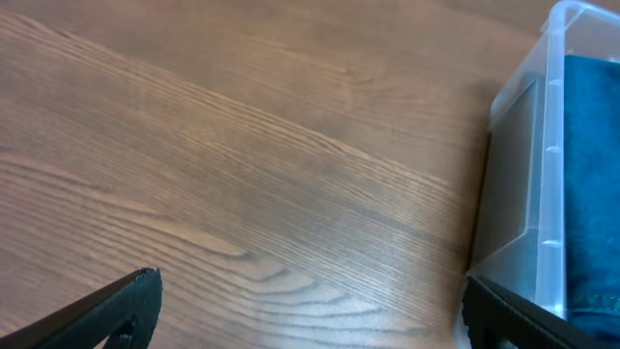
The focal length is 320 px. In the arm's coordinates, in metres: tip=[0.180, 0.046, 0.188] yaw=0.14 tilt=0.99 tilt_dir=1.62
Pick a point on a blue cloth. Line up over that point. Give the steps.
Blue cloth: pixel (593, 74)
Where the gripper would land: (274, 331)
Gap right in the picture ~ 0.291 m
Gap up in the picture ~ 0.225 m
Picture right, in the arm's axes = (cos(yaw), sin(yaw)) = (cos(0.14), sin(0.14)) = (0.990, 0.140)
Picture up, in the arm's axes = (-sin(yaw), cos(yaw)) = (-0.140, 0.990)
Move = gap right * picture right + gap up * picture up = 0.291 * (0.990, 0.140) + 0.225 * (-0.140, 0.990) = (0.257, 0.263) m
New position = tip + move = (0.180, 0.046) + (0.257, 0.263) = (0.437, 0.309) m
Distance to move = sqrt(0.257**2 + 0.263**2) = 0.368 m
Lined up before moving (within 0.02 m)? 0.368 >= 0.02, so no
